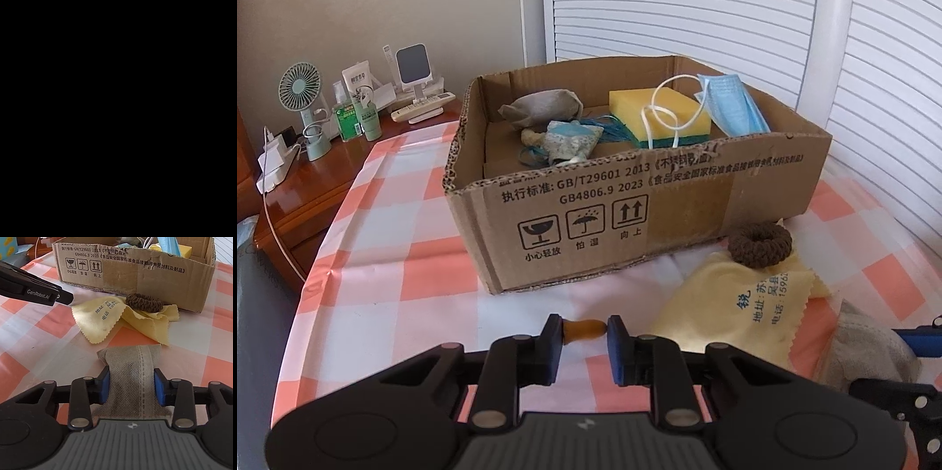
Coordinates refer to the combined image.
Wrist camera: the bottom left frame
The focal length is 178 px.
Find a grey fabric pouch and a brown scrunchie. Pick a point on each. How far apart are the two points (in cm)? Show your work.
Grey fabric pouch: at (130, 365), depth ≈ 14.4 cm
Brown scrunchie: at (144, 303), depth ≈ 21.5 cm
Difference across the image ≈ 6.3 cm
Depth difference = 21.5 - 14.4 = 7.1 cm
Total distance = √(difference across the image² + depth difference²) = √(6.3² + 7.1²) = 9.5 cm
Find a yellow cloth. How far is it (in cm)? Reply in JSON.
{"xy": [110, 319], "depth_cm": 19.6}
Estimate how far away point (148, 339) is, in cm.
21.0
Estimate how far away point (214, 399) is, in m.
0.07
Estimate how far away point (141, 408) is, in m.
0.12
